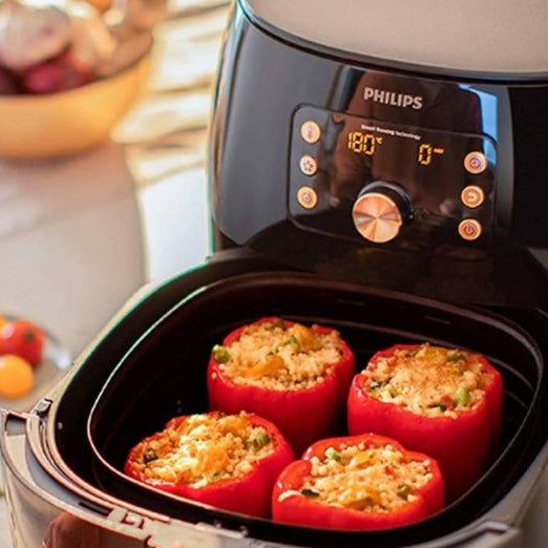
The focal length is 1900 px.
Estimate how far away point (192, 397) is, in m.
1.087
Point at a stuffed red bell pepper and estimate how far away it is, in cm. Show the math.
Location: (214, 461)
Endpoints: (129, 457), (294, 459)
Size in the image = √((294 − 129)² + (459 − 457)²) = 165 px
Physical size ≈ 8.7 cm
Depth = focal length × physical size / size in the image = 1900 × 8.7 / 165 = 100.2 cm
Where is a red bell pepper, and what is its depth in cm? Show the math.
Location: (343, 510)
Endpoints: (275, 490), (443, 486)
Size in the image = √((443 − 275)² + (490 − 486)²) = 168 px
Physical size ≈ 8.5 cm
Depth = focal length × physical size / size in the image = 1900 × 8.5 / 168 = 96.1 cm
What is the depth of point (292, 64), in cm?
105.9
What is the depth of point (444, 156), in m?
1.038
